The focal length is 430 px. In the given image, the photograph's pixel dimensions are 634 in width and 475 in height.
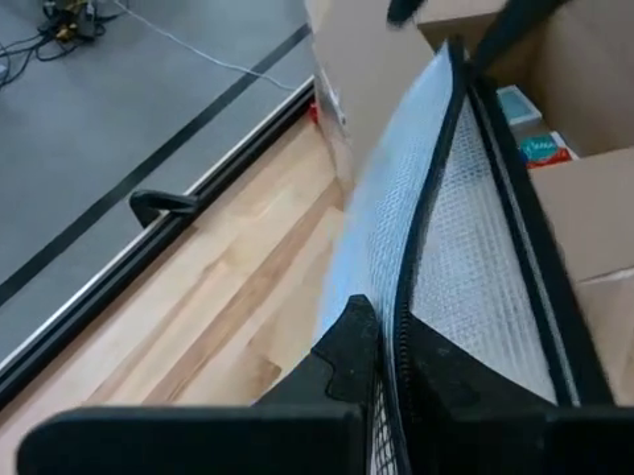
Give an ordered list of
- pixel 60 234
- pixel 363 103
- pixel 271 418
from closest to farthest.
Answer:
pixel 271 418
pixel 363 103
pixel 60 234

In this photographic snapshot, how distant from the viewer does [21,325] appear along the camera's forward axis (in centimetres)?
143.0

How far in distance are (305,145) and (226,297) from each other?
23.9 centimetres

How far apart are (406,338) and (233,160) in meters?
0.51

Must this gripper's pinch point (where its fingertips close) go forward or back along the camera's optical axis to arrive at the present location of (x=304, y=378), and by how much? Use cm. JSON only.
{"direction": "back", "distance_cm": 4.3}

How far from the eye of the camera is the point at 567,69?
49.8 cm

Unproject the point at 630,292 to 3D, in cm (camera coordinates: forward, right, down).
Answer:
(44.2, 33.9, 5.9)

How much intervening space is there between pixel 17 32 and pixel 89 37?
414 millimetres

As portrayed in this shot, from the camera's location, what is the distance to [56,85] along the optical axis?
2129 millimetres

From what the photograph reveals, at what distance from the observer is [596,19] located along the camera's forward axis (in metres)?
0.44

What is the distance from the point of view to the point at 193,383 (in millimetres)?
416

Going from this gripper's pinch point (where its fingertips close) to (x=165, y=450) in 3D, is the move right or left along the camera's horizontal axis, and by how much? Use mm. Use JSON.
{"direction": "left", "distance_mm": 28}

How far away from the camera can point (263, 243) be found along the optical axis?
19.69 inches

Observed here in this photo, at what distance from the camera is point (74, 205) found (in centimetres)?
170.5

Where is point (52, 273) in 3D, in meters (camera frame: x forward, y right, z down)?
(1.534, -0.929, 0.128)

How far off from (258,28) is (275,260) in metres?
2.19

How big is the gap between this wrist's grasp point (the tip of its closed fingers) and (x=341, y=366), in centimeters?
4.1

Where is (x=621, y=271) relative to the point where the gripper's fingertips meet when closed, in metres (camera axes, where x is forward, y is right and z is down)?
(0.207, 0.219, 0.006)

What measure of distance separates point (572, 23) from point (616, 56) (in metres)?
0.07

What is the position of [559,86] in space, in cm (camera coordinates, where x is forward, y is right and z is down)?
(51.6, 30.2, -18.8)

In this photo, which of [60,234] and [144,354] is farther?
[60,234]

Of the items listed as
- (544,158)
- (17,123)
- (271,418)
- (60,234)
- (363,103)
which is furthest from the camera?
(17,123)

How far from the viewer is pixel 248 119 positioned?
193.3 cm

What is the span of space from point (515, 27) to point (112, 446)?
207mm

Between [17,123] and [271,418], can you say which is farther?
[17,123]

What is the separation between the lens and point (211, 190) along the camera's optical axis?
529 millimetres

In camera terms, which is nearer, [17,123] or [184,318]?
[184,318]
